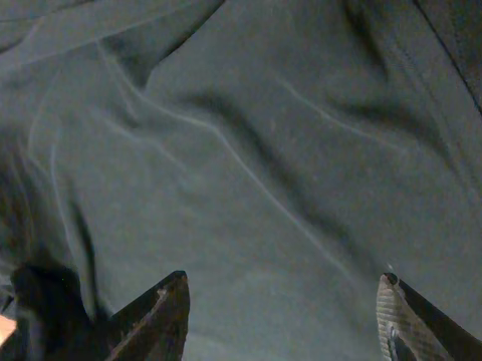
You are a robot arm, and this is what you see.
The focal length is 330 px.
Give the up/down error between the gripper's forward axis and the dark garment @ (270, 144), measured in the wrist camera view. Use mm.
Answer: up: 7 mm
Depth estimate for the dark garment @ (270, 144), please.
(A) 100 mm
(B) 201 mm
(C) 50 mm
(D) 406 mm
Answer: B
What's the horizontal offset of the dark garment @ (270, 144) from the tool tip in this view? Use mm.
Answer: left: 9 mm
